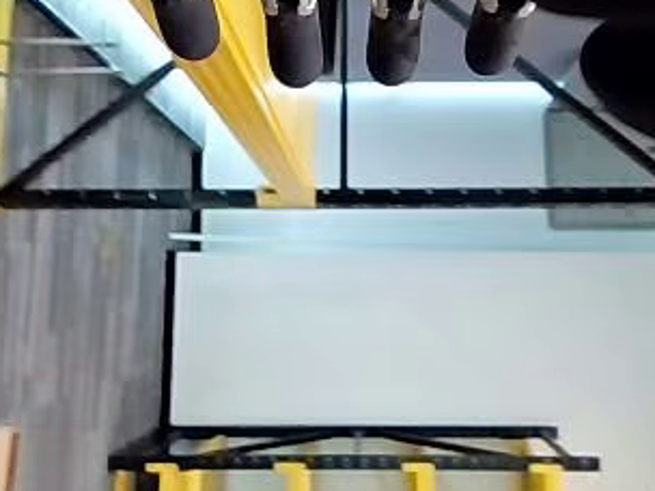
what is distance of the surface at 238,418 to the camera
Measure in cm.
Close to 252.9cm.
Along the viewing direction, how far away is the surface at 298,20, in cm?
Its depth is about 16.2cm.
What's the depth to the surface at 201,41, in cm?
It's about 17.0cm away.
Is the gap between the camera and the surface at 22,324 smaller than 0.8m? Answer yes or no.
no
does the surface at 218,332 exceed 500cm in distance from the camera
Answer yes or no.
no
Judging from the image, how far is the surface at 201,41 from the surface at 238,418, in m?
Approximately 2.466m.
